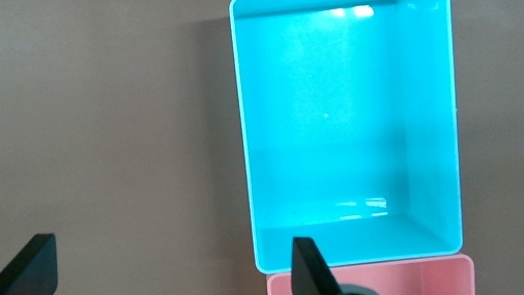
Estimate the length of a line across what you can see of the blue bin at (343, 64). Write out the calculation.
Actual span ≈ 24.6 cm
Edge pixels: (243, 134), (454, 112)
Apparent span = √((454 − 243)² + (134 − 112)²) = 212 px
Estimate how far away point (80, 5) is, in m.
0.537
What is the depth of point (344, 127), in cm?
54.0
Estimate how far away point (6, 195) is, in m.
0.560
